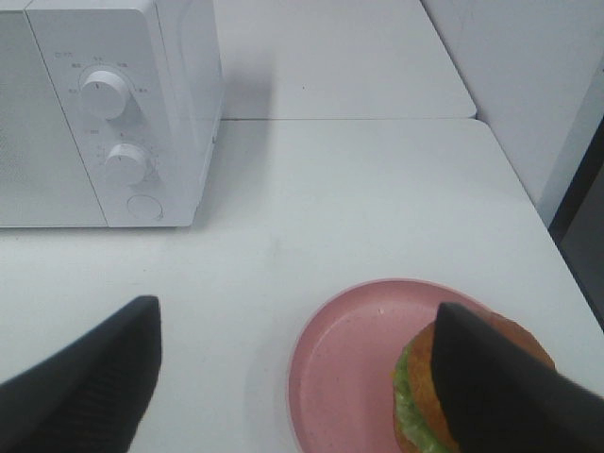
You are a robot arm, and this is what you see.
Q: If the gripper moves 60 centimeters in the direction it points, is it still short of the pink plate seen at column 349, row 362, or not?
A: no
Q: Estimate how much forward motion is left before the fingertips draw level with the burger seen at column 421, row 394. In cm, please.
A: 13.8 centimeters
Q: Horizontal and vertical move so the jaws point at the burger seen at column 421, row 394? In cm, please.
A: 7.8 centimeters right, 14.7 centimeters down
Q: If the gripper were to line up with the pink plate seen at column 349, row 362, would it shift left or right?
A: right
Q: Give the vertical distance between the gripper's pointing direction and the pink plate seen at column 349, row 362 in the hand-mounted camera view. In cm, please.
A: 20.0 centimeters down
